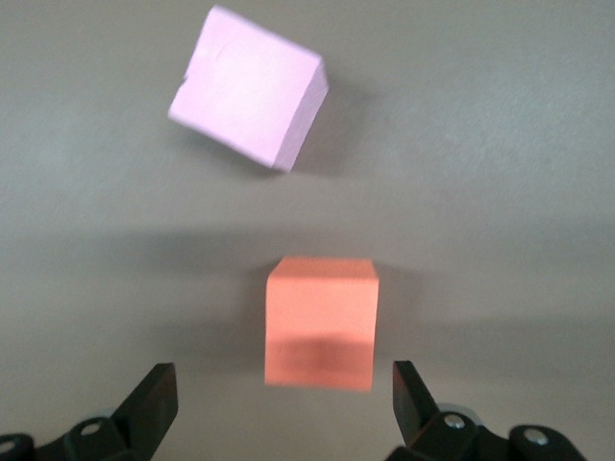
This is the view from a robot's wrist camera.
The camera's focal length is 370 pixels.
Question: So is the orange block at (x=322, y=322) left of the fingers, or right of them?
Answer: right

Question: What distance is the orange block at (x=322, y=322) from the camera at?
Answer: 8 inches

